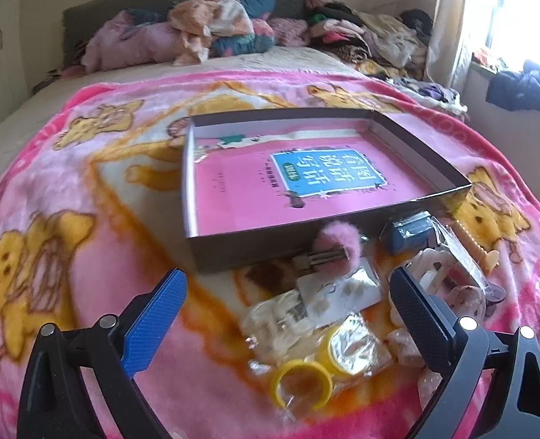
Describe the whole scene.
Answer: A shallow, dark-rimmed box with a pink inside and a blue label sits on a pink blanket printed with yellow cartoon animals. In front of it are small items, including clear plastic packets, two yellow rings and a fluffy pink piece. Heaps of clothes lie at the back, and black and blue gripper fingers reach in from the lower corners.
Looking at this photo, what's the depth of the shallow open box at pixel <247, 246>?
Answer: 172mm.
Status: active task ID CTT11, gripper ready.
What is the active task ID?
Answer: The active task ID is CTT11.
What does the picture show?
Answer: A shallow open box and a pile of small items lie on a pink patterned blanket, with gripper fingers in the foreground.
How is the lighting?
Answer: Daylight comes in from a bright window at the upper right.
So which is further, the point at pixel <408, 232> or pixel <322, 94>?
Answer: Pixel <322, 94>.
